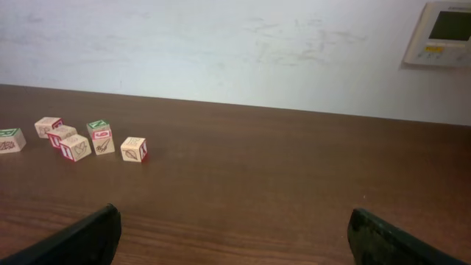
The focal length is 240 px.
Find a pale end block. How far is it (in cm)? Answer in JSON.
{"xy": [48, 124], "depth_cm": 42.8}
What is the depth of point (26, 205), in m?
0.306
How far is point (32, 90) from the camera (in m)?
0.634
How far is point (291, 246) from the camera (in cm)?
27.8
